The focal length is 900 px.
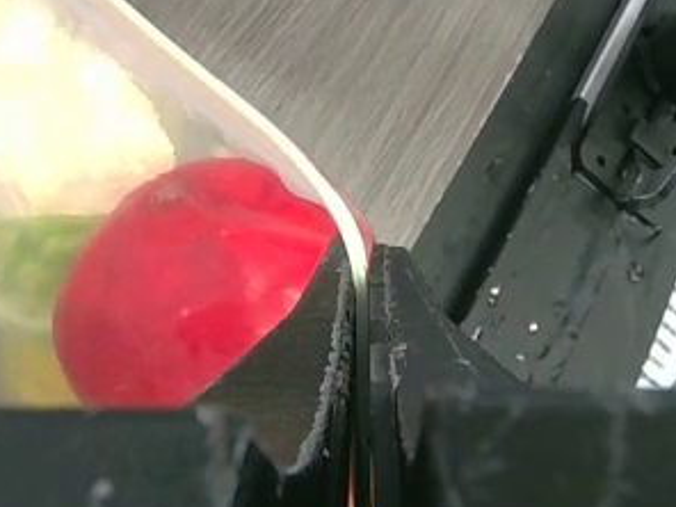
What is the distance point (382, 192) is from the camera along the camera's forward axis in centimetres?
44.8

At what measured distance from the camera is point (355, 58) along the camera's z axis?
1.489 ft

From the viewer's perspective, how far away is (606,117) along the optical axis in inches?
19.60

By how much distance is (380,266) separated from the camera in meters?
0.131

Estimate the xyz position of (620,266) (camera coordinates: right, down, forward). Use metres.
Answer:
(0.157, 0.007, 0.494)

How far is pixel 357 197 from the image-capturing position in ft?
1.454

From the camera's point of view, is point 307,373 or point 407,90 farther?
point 407,90

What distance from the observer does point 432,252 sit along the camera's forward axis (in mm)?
461

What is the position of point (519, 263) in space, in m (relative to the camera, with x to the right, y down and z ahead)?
(0.096, 0.005, 0.472)

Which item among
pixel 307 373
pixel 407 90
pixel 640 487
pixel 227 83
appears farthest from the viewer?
pixel 407 90

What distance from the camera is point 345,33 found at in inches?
17.89

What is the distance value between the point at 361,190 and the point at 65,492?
41.3 cm

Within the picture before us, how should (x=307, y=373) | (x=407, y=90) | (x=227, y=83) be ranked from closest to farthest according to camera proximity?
(x=307, y=373), (x=227, y=83), (x=407, y=90)

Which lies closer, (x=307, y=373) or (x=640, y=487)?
(x=640, y=487)

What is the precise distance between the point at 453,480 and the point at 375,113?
1.403ft

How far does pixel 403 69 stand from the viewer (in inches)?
18.27

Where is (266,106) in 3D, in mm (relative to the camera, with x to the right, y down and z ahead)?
(-34, -72, 431)

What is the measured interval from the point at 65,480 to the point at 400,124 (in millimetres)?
433

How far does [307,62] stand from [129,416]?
1.375 feet

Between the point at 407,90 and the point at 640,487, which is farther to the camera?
the point at 407,90

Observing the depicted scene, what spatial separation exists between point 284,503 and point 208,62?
391 millimetres

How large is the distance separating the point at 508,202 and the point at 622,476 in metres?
0.462

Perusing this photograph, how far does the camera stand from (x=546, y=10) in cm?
51.0
